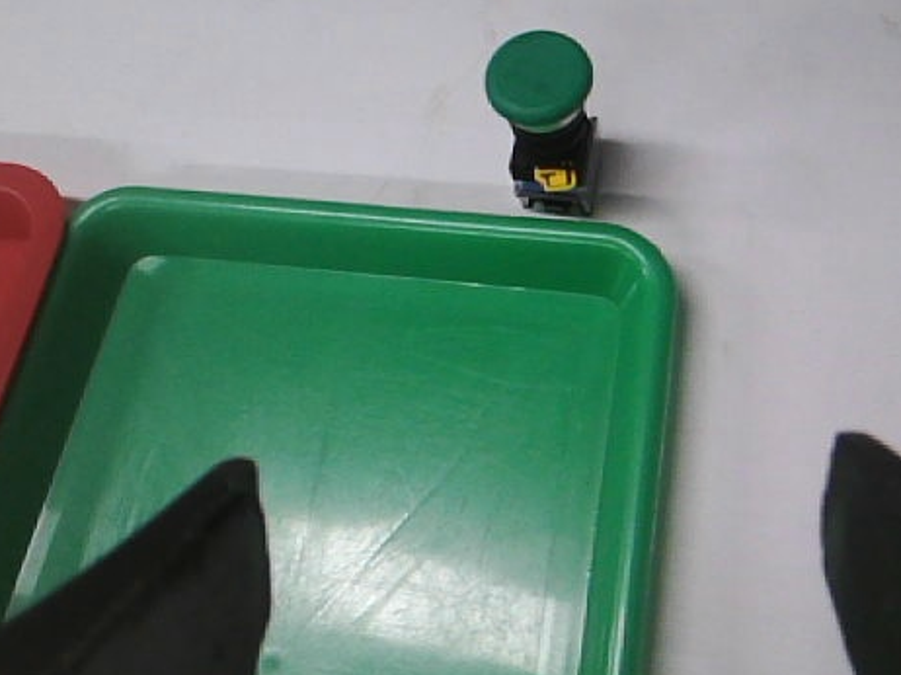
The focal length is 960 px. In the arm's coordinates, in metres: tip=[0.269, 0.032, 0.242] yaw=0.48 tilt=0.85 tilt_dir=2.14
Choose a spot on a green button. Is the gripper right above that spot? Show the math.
Green button: pixel (545, 125)
Going straight down, the gripper lands at: (630, 669)
Offset right in the picture ~ -0.017 m
Offset up in the picture ~ 0.169 m
Picture right, in the arm's axes = (cos(yaw), sin(yaw)) = (cos(0.48), sin(0.48)) = (0.887, 0.462)
Picture up, in the arm's axes = (-sin(yaw), cos(yaw)) = (-0.462, 0.887)
Move = offset right * picture right + offset up * picture up = -0.017 * (0.887, 0.462) + 0.169 * (-0.462, 0.887) = (-0.093, 0.142) m
New position = tip + move = (0.269, 0.032) + (-0.093, 0.142) = (0.176, 0.174) m
Distance to move = sqrt((-0.093)**2 + 0.142**2) = 0.170 m
Lined up (within 0.02 m)? 0.170 >= 0.02, so no
